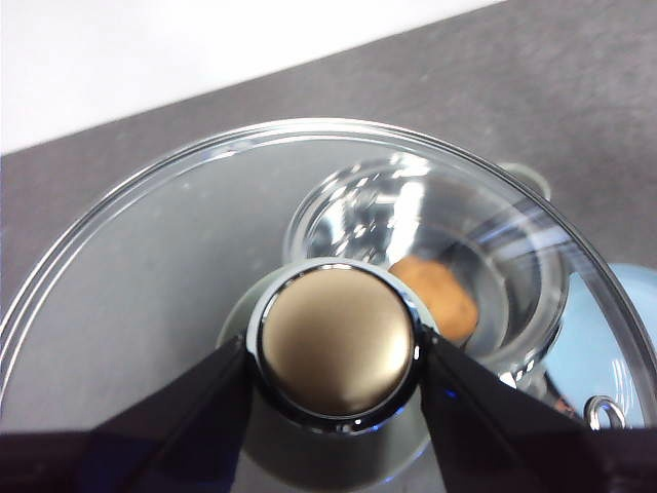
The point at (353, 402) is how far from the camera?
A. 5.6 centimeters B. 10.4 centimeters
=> B. 10.4 centimeters
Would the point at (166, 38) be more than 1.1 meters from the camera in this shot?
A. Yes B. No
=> B. No
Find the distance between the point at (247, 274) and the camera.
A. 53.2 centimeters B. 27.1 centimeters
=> A. 53.2 centimeters
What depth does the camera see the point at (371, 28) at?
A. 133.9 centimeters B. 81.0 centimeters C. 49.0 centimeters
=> B. 81.0 centimeters
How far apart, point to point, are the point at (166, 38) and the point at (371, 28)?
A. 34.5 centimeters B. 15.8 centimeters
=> A. 34.5 centimeters
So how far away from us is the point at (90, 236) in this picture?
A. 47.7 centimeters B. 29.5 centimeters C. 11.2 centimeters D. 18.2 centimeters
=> D. 18.2 centimeters
